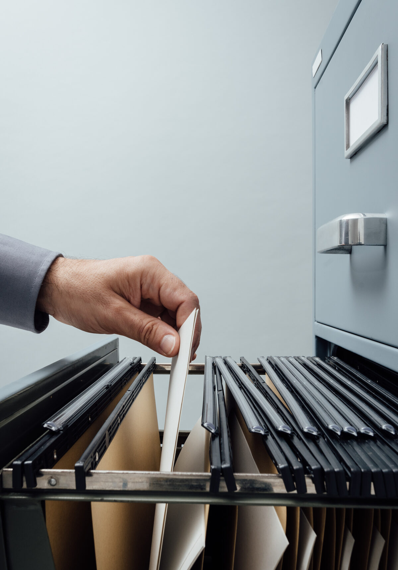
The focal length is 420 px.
distance camera to the metal drawer handle located at (352, 232) (centimetres): 34.2
the blank white label located at (364, 106) distance from viewpoint (centimetres): 37.6
point (361, 484) distance to camera (centimetres): 22.7
point (369, 227) z distance from camera (centimetres): 33.5
distance camera to point (60, 267) (centimetres): 46.3
range to point (182, 308) (centimetres): 49.4
direct distance the blank white label located at (364, 106)–the metal drawer handle located at (352, 232) (centimetres): 12.5
